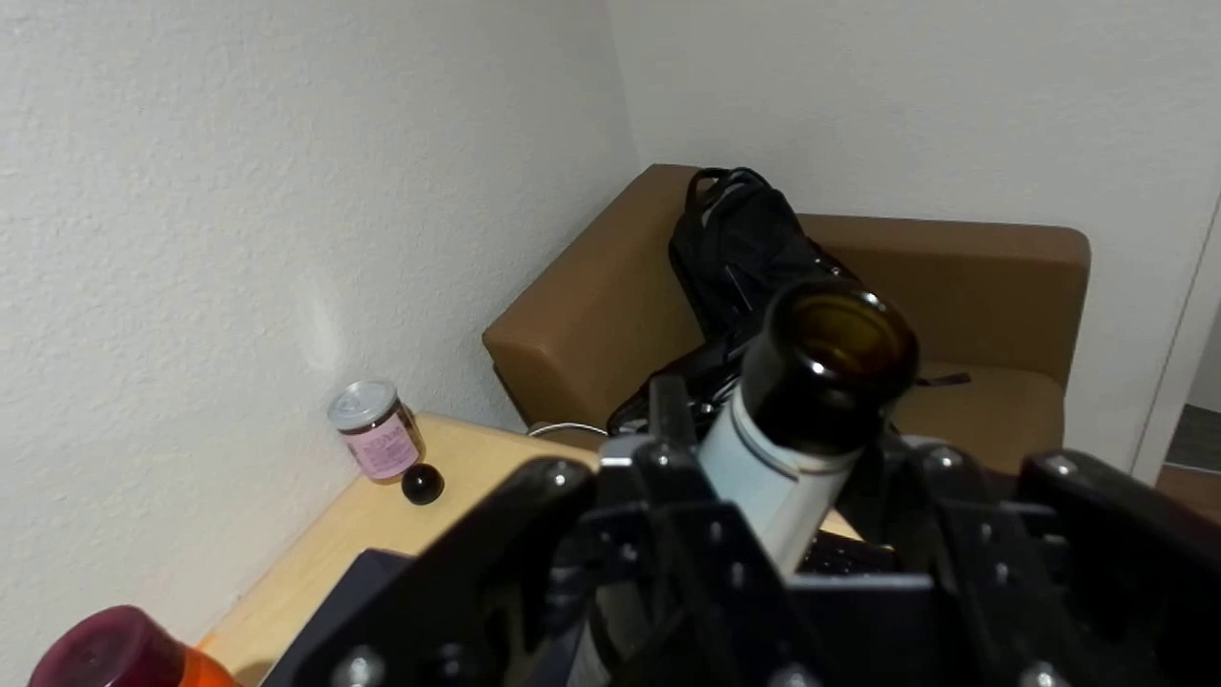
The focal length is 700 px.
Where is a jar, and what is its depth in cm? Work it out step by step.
Pixel: (386, 444)
Edge pixels: (350, 385), (404, 472)
Size in the image = sqrt((404 - 350)^2 + (472 - 385)^2) = 102 px
True size: about 13.0 cm
Distance from the camera = focal length * true size / size in the image = 700 * 13.0 / 102 = 89.2 cm
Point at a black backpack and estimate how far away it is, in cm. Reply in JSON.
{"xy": [739, 239], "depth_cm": 113.3}
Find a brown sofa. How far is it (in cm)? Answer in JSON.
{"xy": [953, 267], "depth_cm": 120.7}
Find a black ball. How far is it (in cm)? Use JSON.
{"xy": [422, 484], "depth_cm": 86.1}
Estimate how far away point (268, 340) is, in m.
0.803
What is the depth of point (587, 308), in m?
1.028
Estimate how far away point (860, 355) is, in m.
0.124
